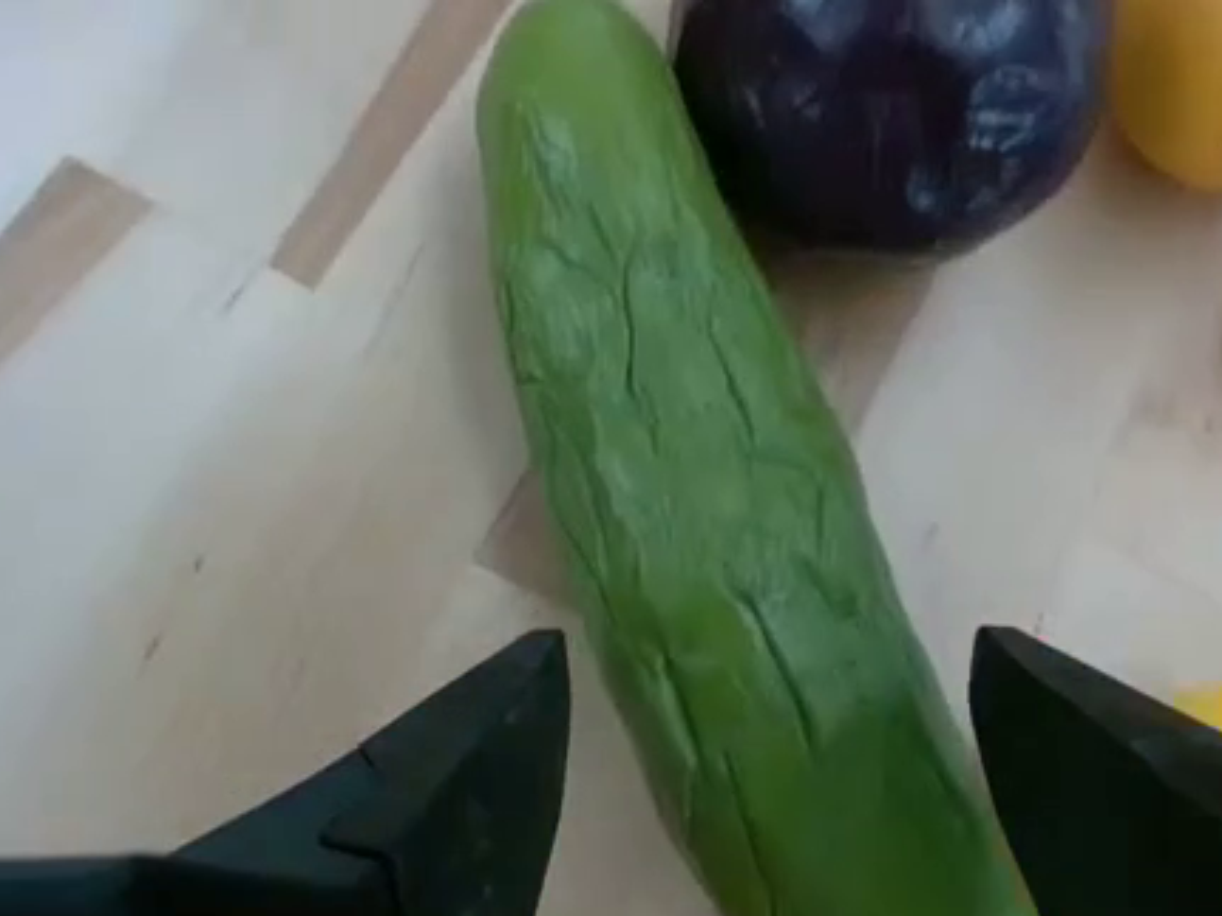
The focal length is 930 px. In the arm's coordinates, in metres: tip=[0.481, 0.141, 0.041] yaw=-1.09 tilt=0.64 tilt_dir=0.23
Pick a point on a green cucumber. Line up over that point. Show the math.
Green cucumber: pixel (718, 568)
Where the gripper would land: (769, 675)
Error right in the image ≈ -0.006 m
Error up in the image ≈ 0.013 m
Image right, in the arm's axes = (cos(yaw), sin(yaw)) = (cos(-1.09), sin(-1.09)) = (0.462, -0.887)
Image up, in the arm's axes = (-sin(yaw), cos(yaw)) = (0.887, 0.462)
Move = error right · image right + error up · image up = -0.006 · (0.462, -0.887) + 0.013 · (0.887, 0.462) = (0.009, 0.011) m
Target = tip + move = (0.481, 0.141) + (0.009, 0.011) = (0.490, 0.152) m
Length of the move = √(0.009² + 0.011²) = 0.014 m
Already lined up (within 0.02 m)? 0.014 < 0.02, so yes
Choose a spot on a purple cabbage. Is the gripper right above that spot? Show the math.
Purple cabbage: pixel (894, 106)
Where the gripper would land: (769, 675)
Error right in the image ≈ 0.017 m
Error up in the image ≈ 0.076 m
Image right, in the arm's axes = (cos(yaw), sin(yaw)) = (cos(-1.09), sin(-1.09)) = (0.462, -0.887)
Image up, in the arm's axes = (-sin(yaw), cos(yaw)) = (0.887, 0.462)
Move = error right · image right + error up · image up = 0.017 · (0.462, -0.887) + 0.076 · (0.887, 0.462) = (0.075, 0.020) m
Target = tip + move = (0.481, 0.141) + (0.075, 0.020) = (0.556, 0.161) m
Length of the move = √(0.075² + 0.020²) = 0.078 m
Lined up (within 0.02 m)? 0.078 ≥ 0.02, so no
